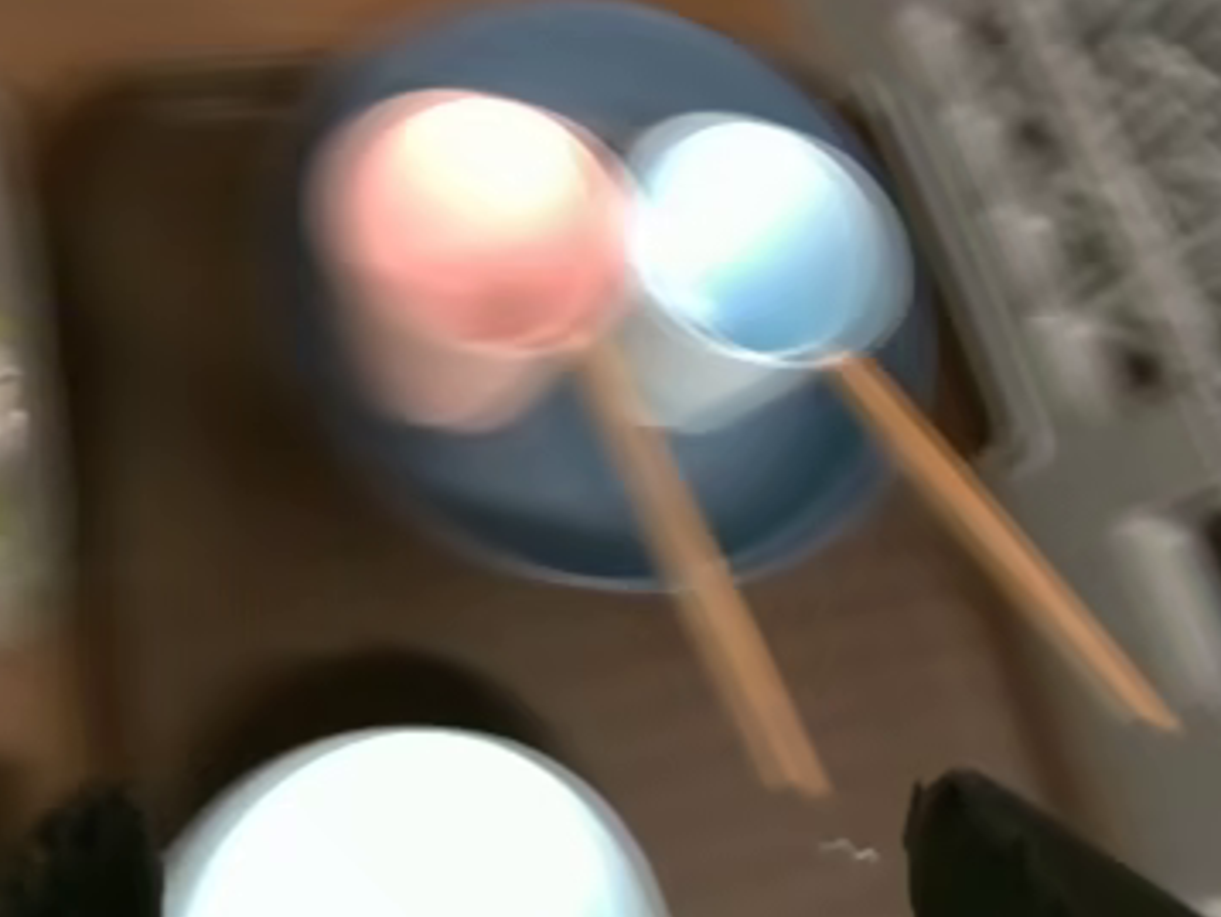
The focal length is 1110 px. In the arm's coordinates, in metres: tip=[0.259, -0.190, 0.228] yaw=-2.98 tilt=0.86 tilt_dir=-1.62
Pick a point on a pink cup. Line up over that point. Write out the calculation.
Pink cup: at (465, 185)
Going straight down, the gripper lands at: (317, 859)
Offset right in the image ~ 0.023 m
Offset up in the image ~ 0.175 m
Image right, in the arm's axes = (cos(yaw), sin(yaw)) = (cos(-2.98), sin(-2.98)) = (-0.987, -0.161)
Image up, in the arm's axes = (-sin(yaw), cos(yaw)) = (0.161, -0.987)
Move = offset right * image right + offset up * image up = 0.023 * (-0.987, -0.161) + 0.175 * (0.161, -0.987) = (0.005, -0.176) m
Goal = tip + move = (0.259, -0.190) + (0.005, -0.176) = (0.264, -0.366) m
Distance to move = sqrt(0.005**2 + (-0.176)**2) = 0.176 m
Lined up already (within 0.02 m)? 0.176 >= 0.02, so no
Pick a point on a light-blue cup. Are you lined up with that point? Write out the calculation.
Light-blue cup: at (769, 247)
Going straight down, the gripper lands at: (317, 859)
Offset right in the image ~ 0.119 m
Offset up in the image ~ 0.175 m
Image right, in the arm's axes = (cos(yaw), sin(yaw)) = (cos(-2.98), sin(-2.98)) = (-0.987, -0.161)
Image up, in the arm's axes = (-sin(yaw), cos(yaw)) = (0.161, -0.987)
Move = offset right * image right + offset up * image up = 0.119 * (-0.987, -0.161) + 0.175 * (0.161, -0.987) = (-0.089, -0.192) m
Goal = tip + move = (0.259, -0.190) + (-0.089, -0.192) = (0.170, -0.382) m
Distance to move = sqrt((-0.089)**2 + (-0.192)**2) = 0.212 m
Lined up (within 0.02 m)? 0.212 >= 0.02, so no
